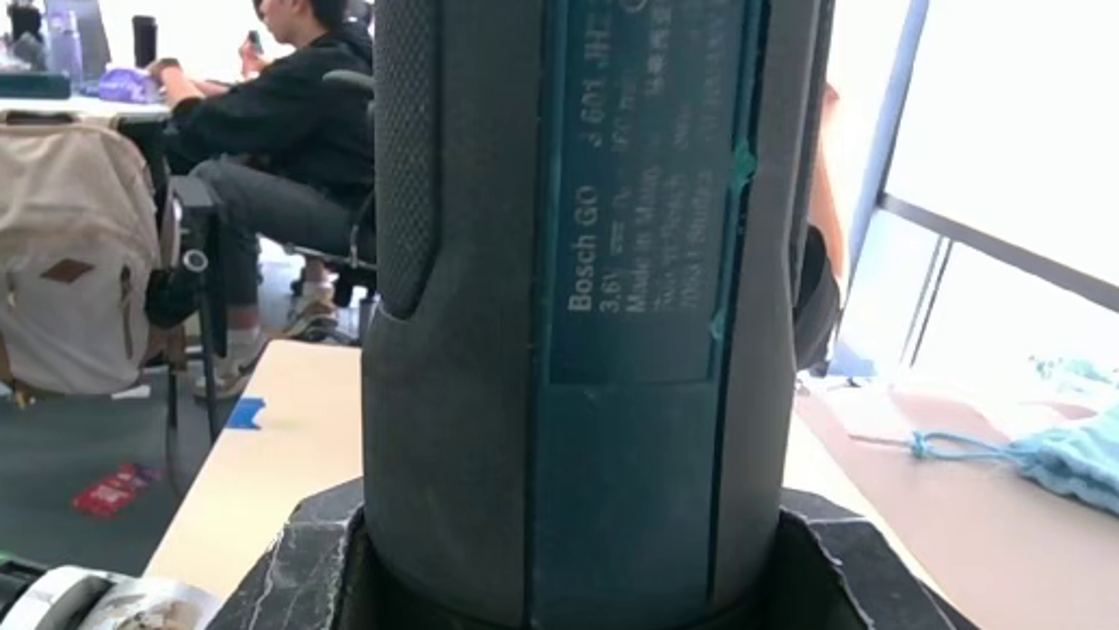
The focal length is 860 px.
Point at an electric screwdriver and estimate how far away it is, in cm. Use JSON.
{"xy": [600, 63], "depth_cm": 5.7}
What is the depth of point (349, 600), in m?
0.070
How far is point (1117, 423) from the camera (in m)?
0.621
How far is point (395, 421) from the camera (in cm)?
6.9
